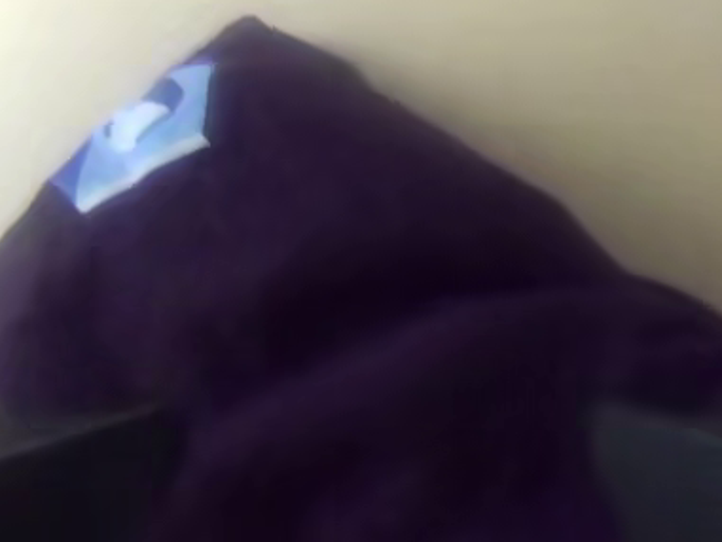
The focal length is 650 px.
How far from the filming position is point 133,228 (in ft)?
0.570

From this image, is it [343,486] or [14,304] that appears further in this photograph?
[14,304]

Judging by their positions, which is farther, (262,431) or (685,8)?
(685,8)

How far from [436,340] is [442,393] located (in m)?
0.012

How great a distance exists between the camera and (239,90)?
7.22 inches

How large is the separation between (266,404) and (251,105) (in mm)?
85

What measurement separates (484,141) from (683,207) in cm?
8.6

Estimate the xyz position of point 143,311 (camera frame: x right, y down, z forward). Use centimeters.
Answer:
(-5.8, 1.1, 16.6)

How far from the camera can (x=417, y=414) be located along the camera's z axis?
142 mm

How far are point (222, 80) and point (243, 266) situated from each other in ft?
0.199

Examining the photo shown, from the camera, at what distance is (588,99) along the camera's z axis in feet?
0.840

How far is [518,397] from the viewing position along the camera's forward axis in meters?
0.142

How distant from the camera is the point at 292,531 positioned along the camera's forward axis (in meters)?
0.142

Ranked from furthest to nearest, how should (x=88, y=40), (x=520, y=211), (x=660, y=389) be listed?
(x=88, y=40) → (x=520, y=211) → (x=660, y=389)

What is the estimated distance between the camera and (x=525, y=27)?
26.8 cm

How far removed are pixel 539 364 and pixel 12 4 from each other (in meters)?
0.325

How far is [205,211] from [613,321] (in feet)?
0.356

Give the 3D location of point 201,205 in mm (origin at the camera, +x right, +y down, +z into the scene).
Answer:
(-43, -18, 172)

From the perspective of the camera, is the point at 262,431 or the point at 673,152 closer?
the point at 262,431

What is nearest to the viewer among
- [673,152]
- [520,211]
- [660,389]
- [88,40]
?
[660,389]

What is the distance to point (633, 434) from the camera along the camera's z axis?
0.088 metres

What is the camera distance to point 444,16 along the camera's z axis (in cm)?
27.2

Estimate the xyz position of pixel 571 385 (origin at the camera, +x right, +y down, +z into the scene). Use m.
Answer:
(0.048, 0.026, 0.142)
